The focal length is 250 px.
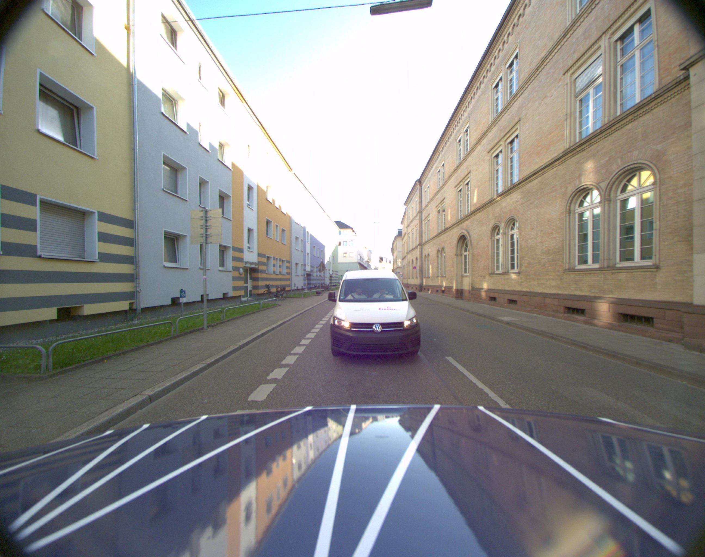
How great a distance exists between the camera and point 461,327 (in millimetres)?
8789

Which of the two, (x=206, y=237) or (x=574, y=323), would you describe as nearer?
(x=206, y=237)

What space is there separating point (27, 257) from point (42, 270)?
387 millimetres

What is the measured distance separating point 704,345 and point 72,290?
1389 centimetres

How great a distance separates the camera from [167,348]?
18.9 feet

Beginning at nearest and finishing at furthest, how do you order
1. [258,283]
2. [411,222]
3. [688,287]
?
1. [688,287]
2. [258,283]
3. [411,222]

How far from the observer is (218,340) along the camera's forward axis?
662 centimetres

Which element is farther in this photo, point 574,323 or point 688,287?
point 574,323

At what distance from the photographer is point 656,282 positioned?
602 cm

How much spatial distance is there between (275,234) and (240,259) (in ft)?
20.1

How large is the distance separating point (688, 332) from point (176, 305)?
14.6m

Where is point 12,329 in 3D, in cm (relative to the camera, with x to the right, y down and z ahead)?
(-694, 97, 503)

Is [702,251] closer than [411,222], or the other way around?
[702,251]

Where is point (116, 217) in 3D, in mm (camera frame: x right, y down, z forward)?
(-6967, -1869, 7268)

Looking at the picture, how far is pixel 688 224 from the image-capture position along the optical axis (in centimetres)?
543

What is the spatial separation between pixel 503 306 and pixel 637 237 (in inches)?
254

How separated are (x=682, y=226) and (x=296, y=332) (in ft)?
32.5

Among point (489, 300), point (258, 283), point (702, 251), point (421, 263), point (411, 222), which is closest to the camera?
point (702, 251)

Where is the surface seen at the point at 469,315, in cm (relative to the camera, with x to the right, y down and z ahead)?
(557, 165, 1197)

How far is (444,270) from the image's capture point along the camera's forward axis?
23.2 meters

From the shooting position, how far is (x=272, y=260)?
1944 centimetres

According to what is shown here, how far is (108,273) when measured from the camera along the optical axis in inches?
277

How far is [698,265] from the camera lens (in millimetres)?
4963
